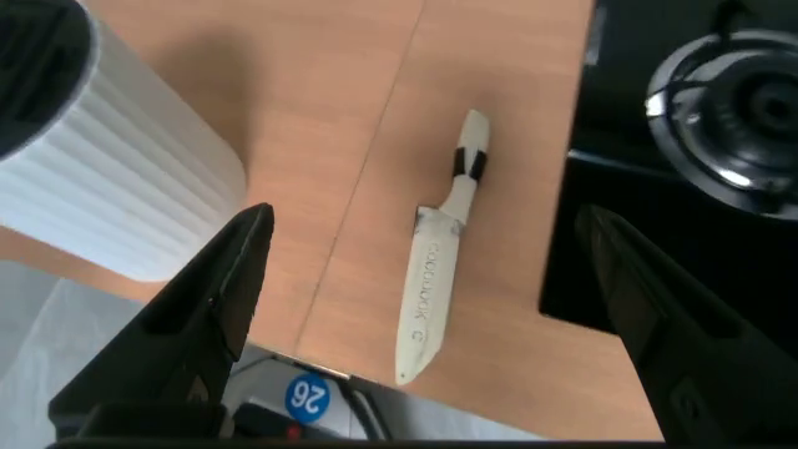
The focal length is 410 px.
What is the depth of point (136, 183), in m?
0.290
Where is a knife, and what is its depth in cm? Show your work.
Location: (439, 222)
Edge pixels: (403, 383), (469, 111)
Apparent size = sqrt((469 - 403)^2 + (383 - 111)^2) = 280 px
Physical size: about 29.0 cm
Depth = focal length * physical size / apparent size = 410 * 29.0 / 280 = 42.5 cm
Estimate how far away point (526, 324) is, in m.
0.374
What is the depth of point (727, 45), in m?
0.464
